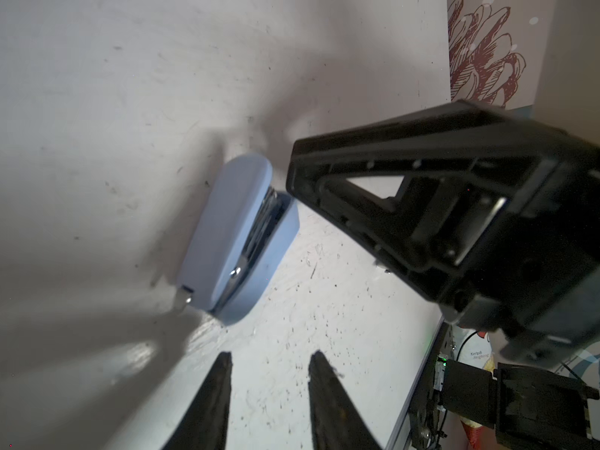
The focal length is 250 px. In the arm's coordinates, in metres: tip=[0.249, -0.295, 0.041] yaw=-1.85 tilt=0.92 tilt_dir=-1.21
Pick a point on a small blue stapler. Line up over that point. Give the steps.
Small blue stapler: at (247, 228)
Spot straight below the gripper: (219, 341)
Error right in the image ≈ -0.007 m, after correcting for the viewing angle (in raw pixels, the point is right of the landing spot)
Error up in the image ≈ 0.047 m
Image right, in the arm's axes = (cos(yaw), sin(yaw)) = (cos(-1.85), sin(-1.85)) = (-0.276, -0.961)
Image up, in the arm's axes = (-sin(yaw), cos(yaw)) = (0.961, -0.276)
Move = error right * image right + error up * image up = -0.007 * (-0.276, -0.961) + 0.047 * (0.961, -0.276) = (0.047, -0.006) m
Target = tip + move = (0.249, -0.295) + (0.047, -0.006) = (0.296, -0.301) m
Length of the move = sqrt(0.047^2 + (-0.006)^2) = 0.047 m
Already lined up (within 0.02 m)? 0.047 >= 0.02, so no
